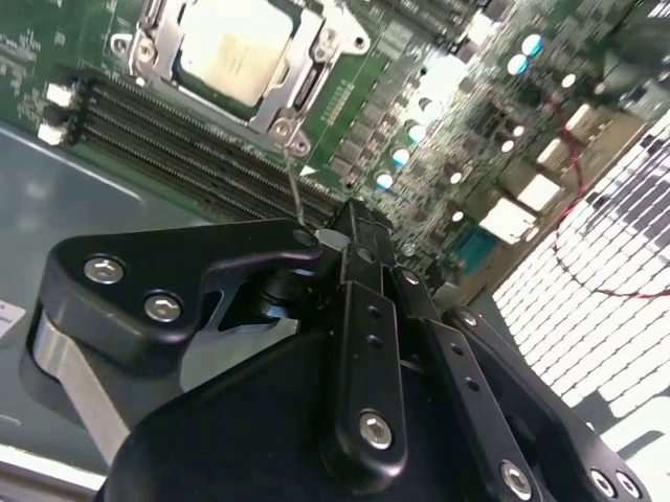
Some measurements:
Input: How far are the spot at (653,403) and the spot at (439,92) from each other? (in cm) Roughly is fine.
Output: Estimated: 15 cm.
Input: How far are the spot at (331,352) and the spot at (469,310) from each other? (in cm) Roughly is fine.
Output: Estimated: 6 cm.
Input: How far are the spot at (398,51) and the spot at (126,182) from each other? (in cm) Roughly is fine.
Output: Estimated: 15 cm.
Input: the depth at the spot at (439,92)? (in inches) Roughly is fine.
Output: It's roughly 8 in from the lens.
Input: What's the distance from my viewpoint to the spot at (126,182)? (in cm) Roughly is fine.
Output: Estimated at 22 cm.
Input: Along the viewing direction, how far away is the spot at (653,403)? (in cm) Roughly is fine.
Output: About 11 cm from the camera.
